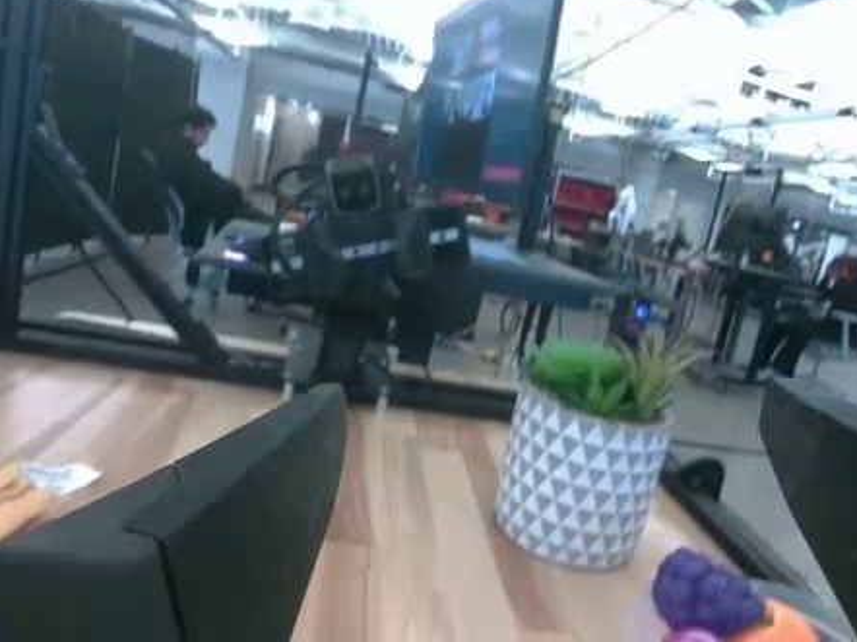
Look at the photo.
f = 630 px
Do you know how wide the plant pot at (582, 460) is? (Unit: centimeters)
11.9 cm.
